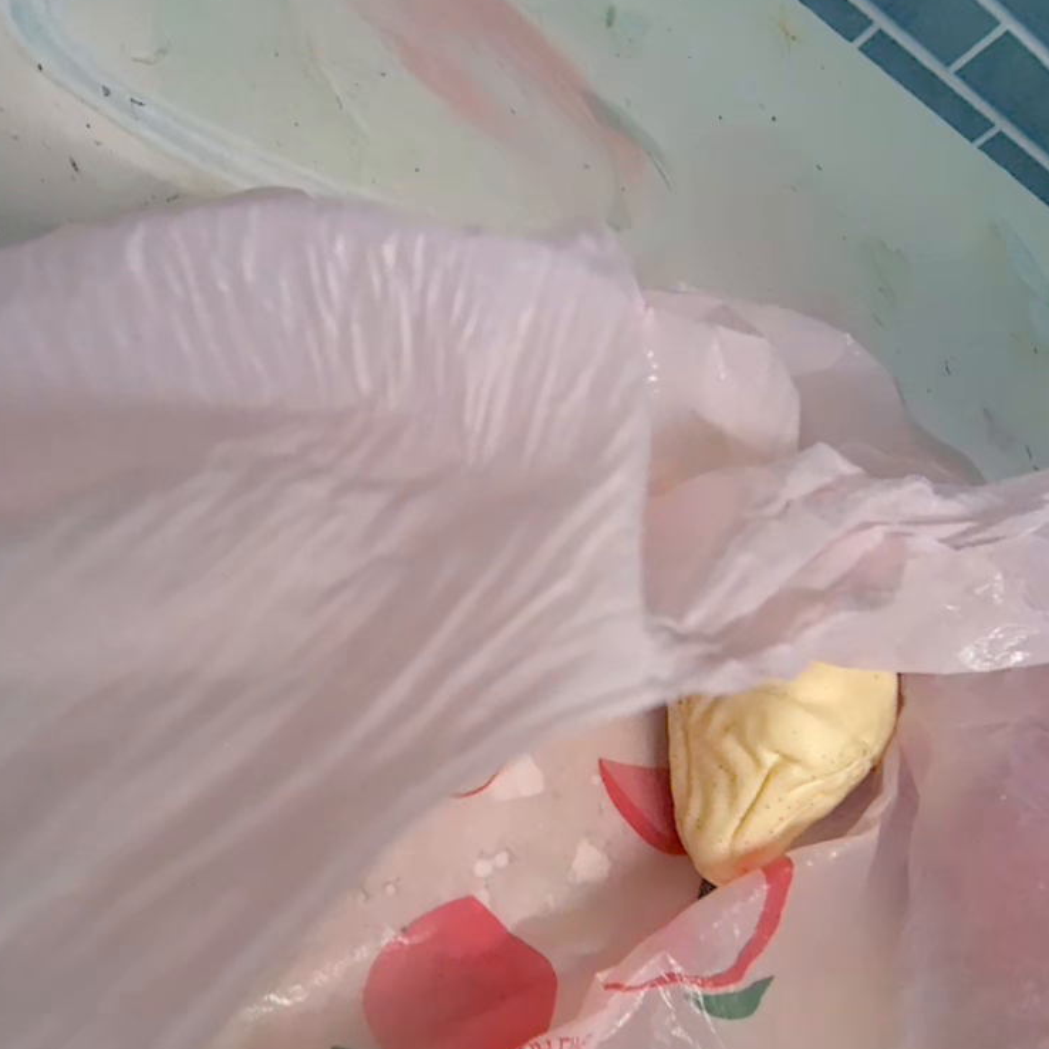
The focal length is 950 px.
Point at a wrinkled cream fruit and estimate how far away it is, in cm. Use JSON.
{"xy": [778, 765], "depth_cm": 24.3}
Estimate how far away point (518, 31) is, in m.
0.395
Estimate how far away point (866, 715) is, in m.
0.244
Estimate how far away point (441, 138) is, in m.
0.350
